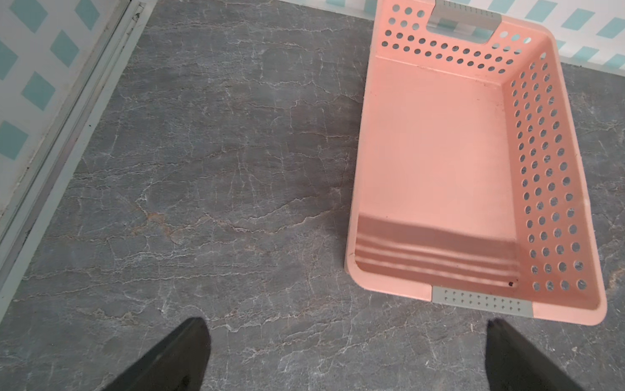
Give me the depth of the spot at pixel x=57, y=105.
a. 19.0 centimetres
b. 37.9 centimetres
b
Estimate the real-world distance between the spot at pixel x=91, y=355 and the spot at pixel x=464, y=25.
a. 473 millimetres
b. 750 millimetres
a
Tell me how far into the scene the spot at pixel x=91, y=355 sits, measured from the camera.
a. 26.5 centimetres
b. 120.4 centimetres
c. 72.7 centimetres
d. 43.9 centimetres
a
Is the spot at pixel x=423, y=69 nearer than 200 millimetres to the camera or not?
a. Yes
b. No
b
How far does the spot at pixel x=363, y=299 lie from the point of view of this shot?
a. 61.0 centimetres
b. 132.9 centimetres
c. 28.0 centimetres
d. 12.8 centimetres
c
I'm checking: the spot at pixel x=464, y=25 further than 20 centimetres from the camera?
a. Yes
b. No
a
